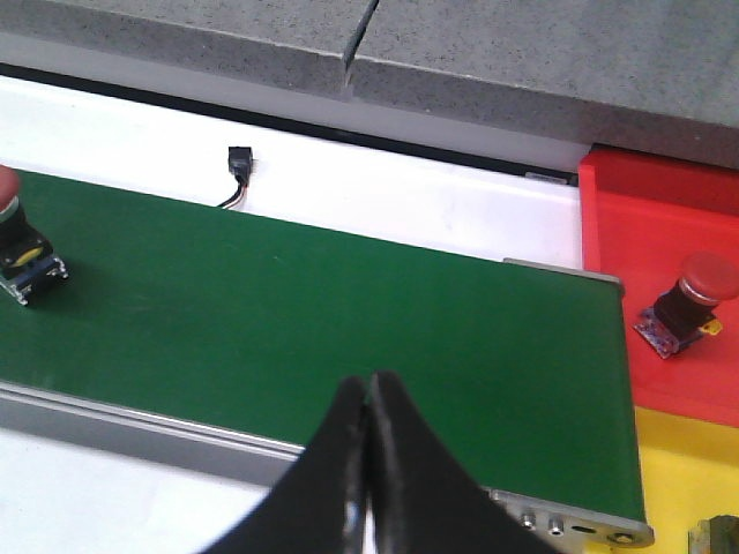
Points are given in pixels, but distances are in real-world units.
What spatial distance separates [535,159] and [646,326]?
0.18 metres

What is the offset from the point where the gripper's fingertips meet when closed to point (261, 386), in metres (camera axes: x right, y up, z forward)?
(-0.059, -0.034, 0.188)

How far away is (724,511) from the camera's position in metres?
0.34

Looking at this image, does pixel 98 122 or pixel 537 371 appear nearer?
pixel 537 371

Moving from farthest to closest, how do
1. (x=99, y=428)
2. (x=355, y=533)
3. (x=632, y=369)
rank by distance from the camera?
(x=632, y=369) > (x=99, y=428) > (x=355, y=533)

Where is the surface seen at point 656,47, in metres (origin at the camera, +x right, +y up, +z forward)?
(0.259, 0.193, 0.513)

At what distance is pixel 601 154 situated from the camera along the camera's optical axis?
0.49 metres

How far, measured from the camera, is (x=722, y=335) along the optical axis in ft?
1.41

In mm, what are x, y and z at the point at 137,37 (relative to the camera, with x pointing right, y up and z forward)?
(-199, 197, 501)

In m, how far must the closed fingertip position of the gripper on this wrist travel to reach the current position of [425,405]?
0.20

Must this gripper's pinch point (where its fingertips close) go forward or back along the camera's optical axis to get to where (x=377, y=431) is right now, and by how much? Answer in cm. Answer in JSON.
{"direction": "back", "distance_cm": 2.7}

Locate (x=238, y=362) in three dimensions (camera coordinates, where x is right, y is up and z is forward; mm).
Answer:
(-70, -54, 312)

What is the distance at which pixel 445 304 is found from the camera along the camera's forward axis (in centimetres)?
34.7

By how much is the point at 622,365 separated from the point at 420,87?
273 millimetres

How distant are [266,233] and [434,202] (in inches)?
7.29

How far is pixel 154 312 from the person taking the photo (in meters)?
0.33

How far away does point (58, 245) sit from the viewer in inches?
14.00

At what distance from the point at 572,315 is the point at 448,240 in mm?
147

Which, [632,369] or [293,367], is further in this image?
[632,369]

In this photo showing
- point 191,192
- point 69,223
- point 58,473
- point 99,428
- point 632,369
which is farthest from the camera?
point 191,192

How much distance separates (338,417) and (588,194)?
1.433ft

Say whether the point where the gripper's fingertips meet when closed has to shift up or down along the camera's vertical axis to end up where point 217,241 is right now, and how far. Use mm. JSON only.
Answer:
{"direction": "up", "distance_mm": 46}

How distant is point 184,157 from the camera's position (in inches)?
20.42

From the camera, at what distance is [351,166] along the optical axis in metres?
0.53

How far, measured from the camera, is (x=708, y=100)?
18.24 inches

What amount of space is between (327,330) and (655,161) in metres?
0.34

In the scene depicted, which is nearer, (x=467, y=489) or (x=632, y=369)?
(x=467, y=489)
